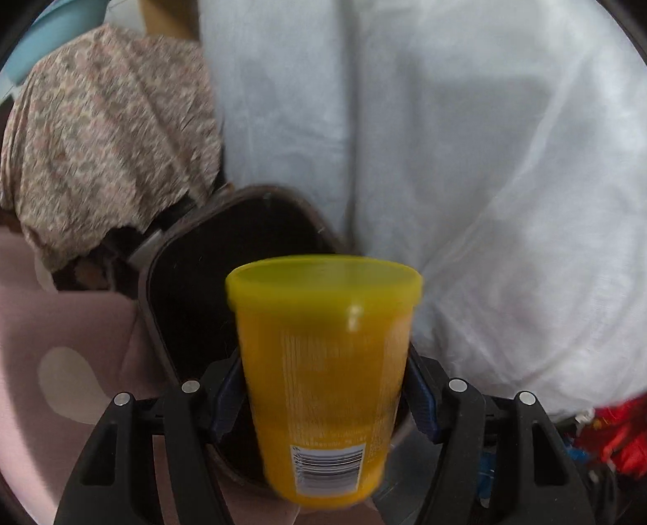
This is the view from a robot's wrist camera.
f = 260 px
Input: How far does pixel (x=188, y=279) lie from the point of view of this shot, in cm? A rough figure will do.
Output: 29 centimetres
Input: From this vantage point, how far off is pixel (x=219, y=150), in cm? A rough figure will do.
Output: 64 centimetres
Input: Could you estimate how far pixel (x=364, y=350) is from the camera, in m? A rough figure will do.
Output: 0.07 metres
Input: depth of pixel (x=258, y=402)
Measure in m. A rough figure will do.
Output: 0.08 metres
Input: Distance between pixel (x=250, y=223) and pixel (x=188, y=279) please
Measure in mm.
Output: 109 millimetres
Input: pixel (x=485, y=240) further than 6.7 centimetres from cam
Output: yes
